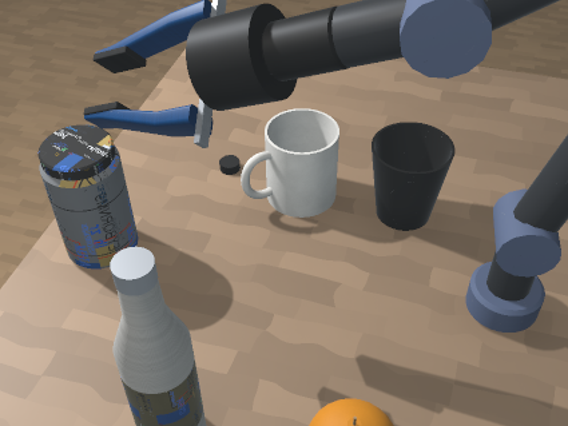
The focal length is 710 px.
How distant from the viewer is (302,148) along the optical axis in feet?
2.848

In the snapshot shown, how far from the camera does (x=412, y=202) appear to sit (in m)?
0.778

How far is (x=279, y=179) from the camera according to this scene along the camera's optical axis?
80.6cm

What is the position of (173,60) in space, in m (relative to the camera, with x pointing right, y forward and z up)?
(-0.416, 2.674, 0.569)

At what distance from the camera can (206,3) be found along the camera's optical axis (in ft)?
1.845

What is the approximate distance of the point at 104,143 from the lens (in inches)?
27.86

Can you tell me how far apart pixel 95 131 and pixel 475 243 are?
16.96 inches

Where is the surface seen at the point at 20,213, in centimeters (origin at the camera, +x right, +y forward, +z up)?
(-78.0, 208.6, 0.0)

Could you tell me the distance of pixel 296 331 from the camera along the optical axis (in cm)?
71.6

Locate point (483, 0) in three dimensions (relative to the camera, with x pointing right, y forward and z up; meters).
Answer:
(0.120, 0.436, 0.128)

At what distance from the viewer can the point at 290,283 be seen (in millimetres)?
762

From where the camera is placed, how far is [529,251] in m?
0.636

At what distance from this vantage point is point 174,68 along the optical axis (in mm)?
1069
